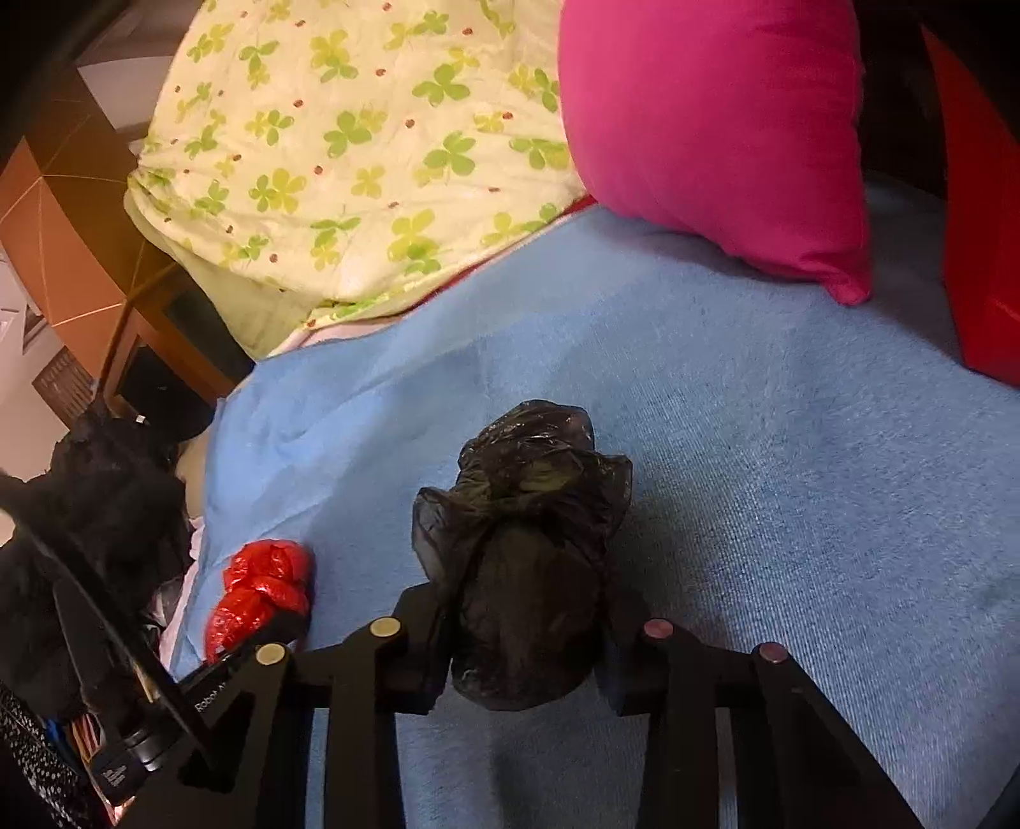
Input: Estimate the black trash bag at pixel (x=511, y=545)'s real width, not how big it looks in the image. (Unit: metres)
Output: 0.052 m wide.
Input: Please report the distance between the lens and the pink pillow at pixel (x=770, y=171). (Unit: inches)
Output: 4.9 in or so.
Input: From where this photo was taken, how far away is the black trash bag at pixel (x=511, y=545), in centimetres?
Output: Roughly 9.3 cm from the viewpoint.
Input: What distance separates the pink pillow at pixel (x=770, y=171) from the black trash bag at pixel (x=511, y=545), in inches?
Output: Just about 8.2 in.
